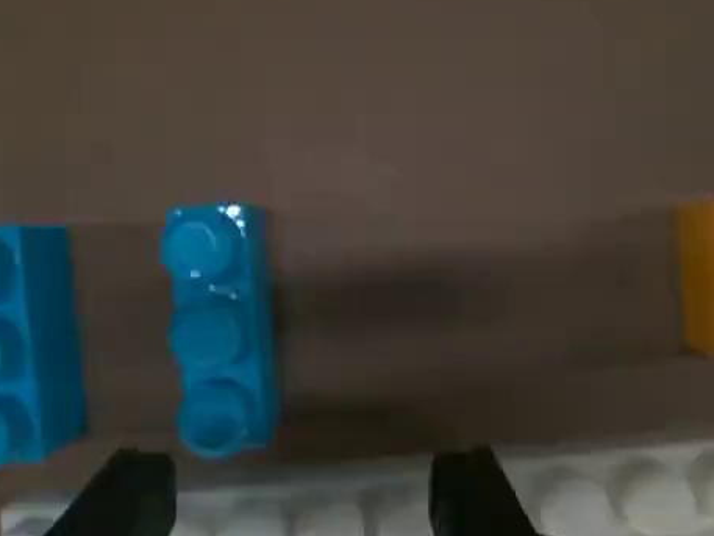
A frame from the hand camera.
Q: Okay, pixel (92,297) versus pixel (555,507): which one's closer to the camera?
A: Of pixel (92,297) and pixel (555,507), nearest the camera position is pixel (555,507).
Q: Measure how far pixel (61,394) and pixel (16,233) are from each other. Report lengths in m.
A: The segment joining pixel (61,394) and pixel (16,233) has a length of 0.071 metres.
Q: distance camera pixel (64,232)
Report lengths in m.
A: Pixel (64,232) appears at a camera distance of 0.265 metres.
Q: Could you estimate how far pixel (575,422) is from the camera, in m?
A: Measured from the camera, pixel (575,422) is 0.266 metres away.
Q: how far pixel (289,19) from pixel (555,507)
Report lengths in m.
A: The distance of pixel (289,19) from pixel (555,507) is about 0.227 metres.
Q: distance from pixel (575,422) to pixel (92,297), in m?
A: Going straight from pixel (575,422) to pixel (92,297) covers 0.222 metres.
